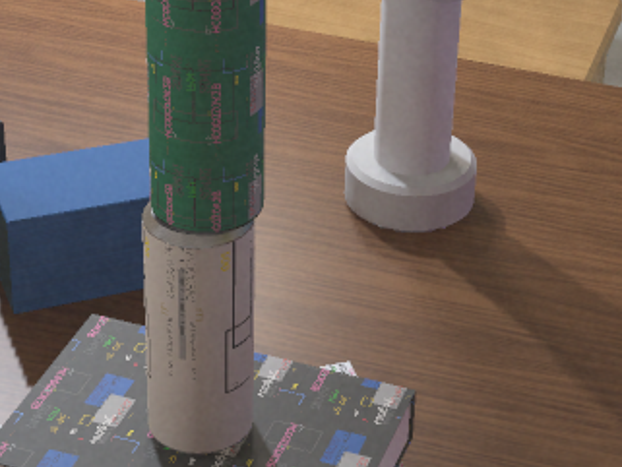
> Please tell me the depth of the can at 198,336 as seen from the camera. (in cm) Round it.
87 centimetres
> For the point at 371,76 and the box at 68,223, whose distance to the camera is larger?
the point at 371,76
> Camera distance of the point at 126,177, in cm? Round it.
109 centimetres
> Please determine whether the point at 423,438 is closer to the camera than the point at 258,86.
no
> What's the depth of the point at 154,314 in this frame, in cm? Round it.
87 centimetres
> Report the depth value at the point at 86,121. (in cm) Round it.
127 centimetres
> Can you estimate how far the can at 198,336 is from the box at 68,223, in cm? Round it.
22 centimetres
